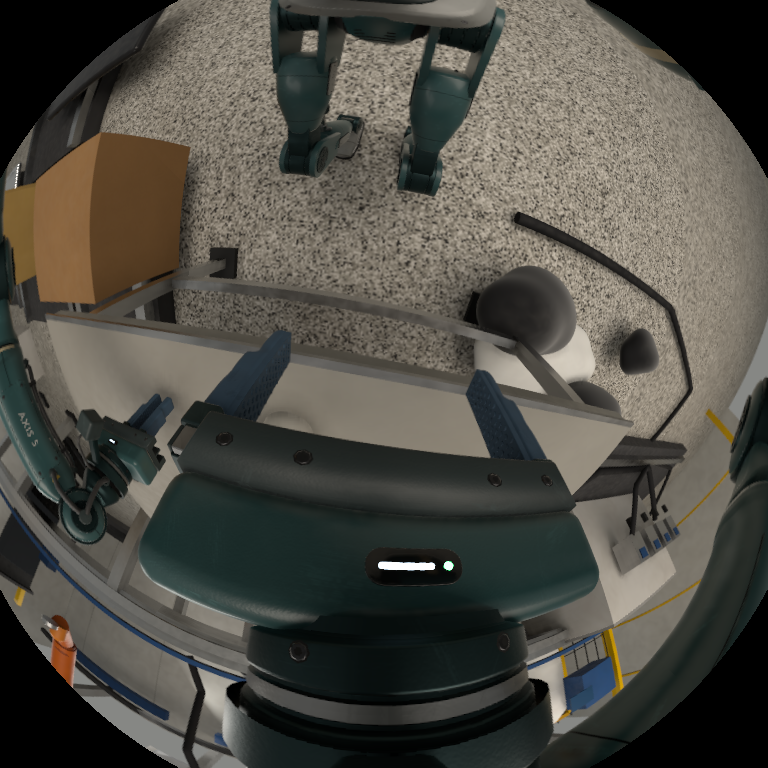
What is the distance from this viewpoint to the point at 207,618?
3.060 metres

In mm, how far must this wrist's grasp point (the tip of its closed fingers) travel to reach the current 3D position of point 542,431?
338

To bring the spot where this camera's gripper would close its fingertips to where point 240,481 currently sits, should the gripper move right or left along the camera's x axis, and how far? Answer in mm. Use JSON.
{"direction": "left", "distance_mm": 31}

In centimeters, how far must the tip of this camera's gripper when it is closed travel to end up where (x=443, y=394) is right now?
18.3

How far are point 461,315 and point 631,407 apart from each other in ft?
5.842

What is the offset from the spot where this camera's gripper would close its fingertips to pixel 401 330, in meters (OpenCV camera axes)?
(0.079, -0.231, 1.017)

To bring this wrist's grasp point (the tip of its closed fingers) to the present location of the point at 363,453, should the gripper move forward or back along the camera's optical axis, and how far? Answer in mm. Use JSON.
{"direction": "back", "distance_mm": 89}

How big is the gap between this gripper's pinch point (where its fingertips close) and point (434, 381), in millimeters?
166

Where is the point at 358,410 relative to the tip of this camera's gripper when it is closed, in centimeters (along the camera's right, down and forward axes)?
(-3.3, 4.5, 18.0)

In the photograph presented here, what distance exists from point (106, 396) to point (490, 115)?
154.2 centimetres

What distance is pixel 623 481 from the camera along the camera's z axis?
6.023 ft

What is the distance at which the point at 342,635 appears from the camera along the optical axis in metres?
0.026

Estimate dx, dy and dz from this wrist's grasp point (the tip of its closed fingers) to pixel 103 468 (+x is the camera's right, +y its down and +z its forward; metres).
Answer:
(-0.307, 0.104, 0.004)

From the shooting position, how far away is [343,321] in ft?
3.750

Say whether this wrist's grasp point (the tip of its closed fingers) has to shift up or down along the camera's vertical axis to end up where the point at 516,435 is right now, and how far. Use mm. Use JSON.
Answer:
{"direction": "down", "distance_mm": 34}

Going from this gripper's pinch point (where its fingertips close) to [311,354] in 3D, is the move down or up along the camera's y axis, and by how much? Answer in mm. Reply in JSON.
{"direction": "up", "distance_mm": 22}

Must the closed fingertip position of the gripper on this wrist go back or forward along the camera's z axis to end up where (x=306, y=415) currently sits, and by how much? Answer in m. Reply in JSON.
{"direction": "forward", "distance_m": 0.185}

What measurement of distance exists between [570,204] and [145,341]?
59.75 inches

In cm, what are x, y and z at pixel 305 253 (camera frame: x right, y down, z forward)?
(-32.7, -54.4, 96.8)

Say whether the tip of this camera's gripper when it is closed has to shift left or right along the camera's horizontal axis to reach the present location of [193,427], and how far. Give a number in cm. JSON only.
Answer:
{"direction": "left", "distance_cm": 6.0}
